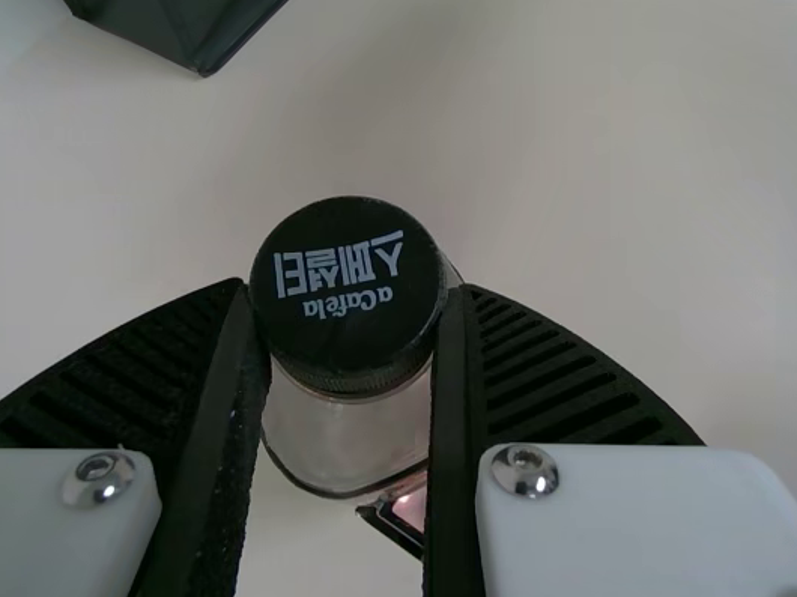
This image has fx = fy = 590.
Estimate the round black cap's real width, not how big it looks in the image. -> 0.038 meters.
